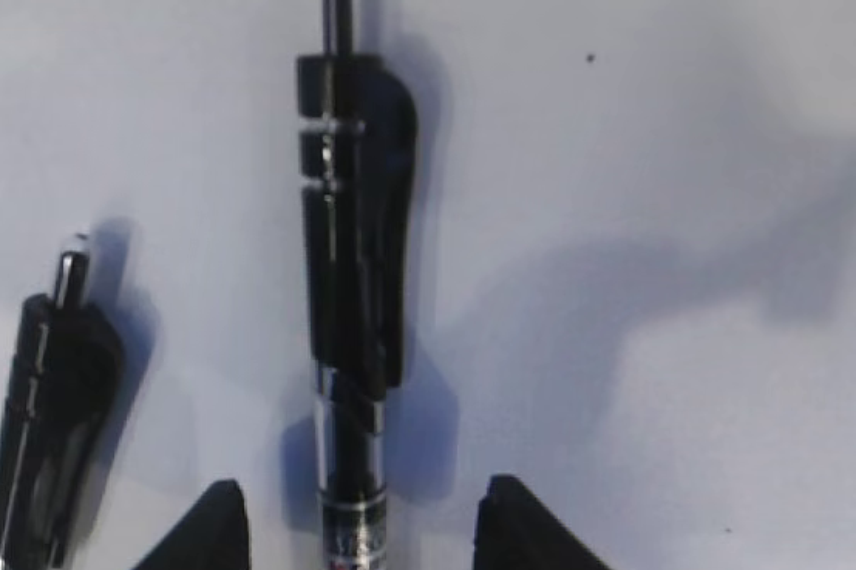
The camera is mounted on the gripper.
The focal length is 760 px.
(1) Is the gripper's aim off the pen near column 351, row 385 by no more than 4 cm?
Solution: Yes
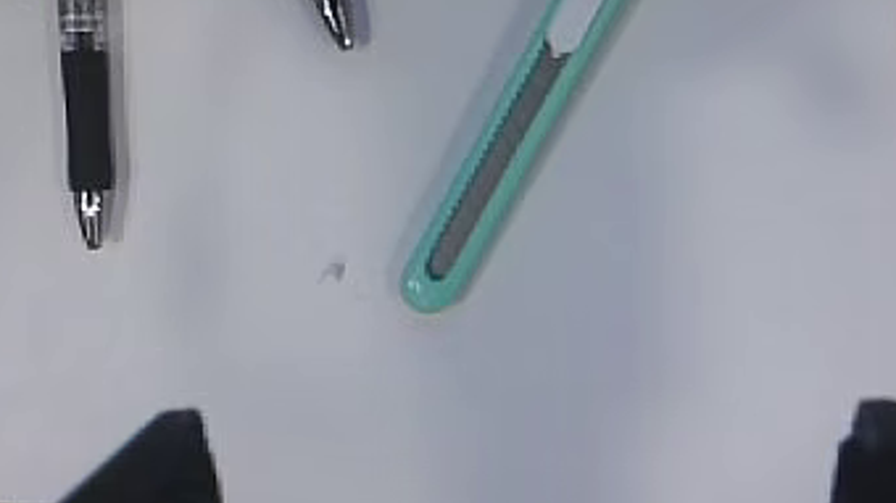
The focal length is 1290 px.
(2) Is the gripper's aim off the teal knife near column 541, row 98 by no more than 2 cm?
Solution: No
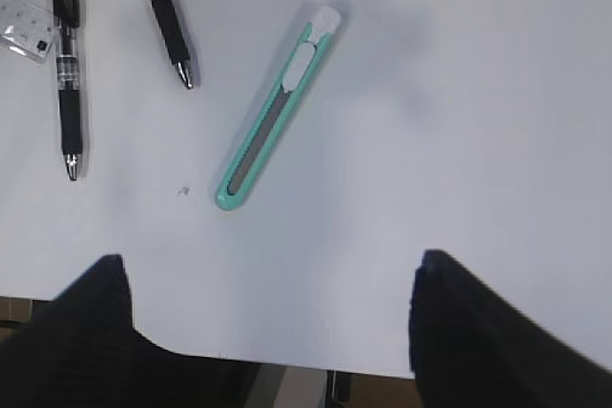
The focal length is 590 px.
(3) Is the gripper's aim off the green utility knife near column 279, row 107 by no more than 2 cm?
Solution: No
